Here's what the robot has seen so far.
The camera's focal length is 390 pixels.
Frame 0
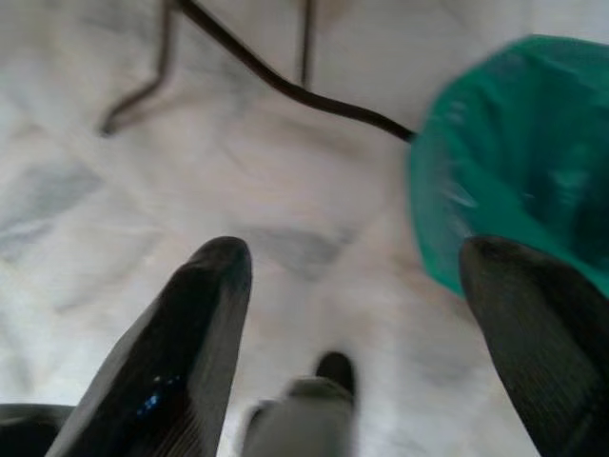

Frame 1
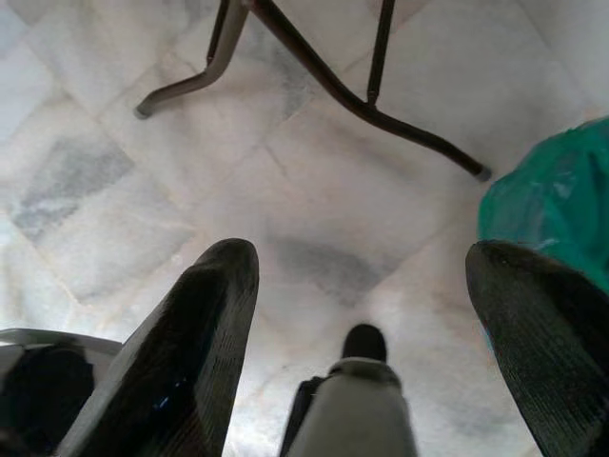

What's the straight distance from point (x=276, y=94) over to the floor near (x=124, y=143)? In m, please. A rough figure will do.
About 0.31 m apart.
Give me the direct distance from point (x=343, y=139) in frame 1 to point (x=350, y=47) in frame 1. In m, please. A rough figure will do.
~0.18 m
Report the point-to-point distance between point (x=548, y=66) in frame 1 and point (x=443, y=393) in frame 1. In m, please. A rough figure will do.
0.58 m or so.
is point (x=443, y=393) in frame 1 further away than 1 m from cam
no
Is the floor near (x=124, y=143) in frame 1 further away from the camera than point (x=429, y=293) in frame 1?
yes
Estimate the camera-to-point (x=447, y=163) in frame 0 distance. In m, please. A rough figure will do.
It's 0.40 m away.
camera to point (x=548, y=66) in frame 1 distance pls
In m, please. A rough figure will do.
Its depth is about 0.66 m.
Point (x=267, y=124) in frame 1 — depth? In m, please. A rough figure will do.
0.70 m.
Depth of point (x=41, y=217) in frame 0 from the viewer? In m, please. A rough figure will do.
The depth is 0.79 m.
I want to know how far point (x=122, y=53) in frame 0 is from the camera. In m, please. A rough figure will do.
That's 0.85 m.
